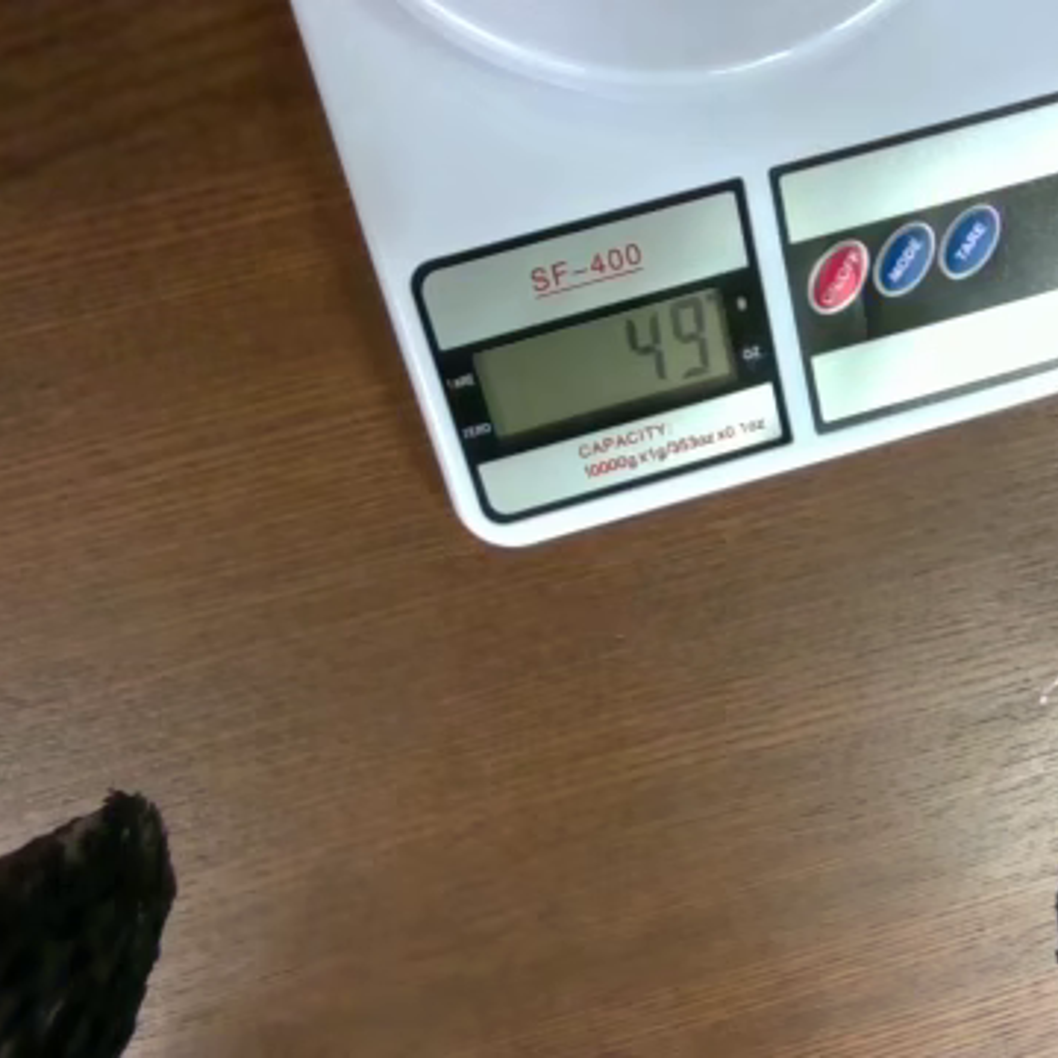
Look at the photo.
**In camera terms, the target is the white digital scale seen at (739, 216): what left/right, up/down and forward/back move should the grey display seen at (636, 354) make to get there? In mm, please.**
Right 20 mm; up 26 mm; back 6 mm.

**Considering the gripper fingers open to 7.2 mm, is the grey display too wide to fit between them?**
Yes.

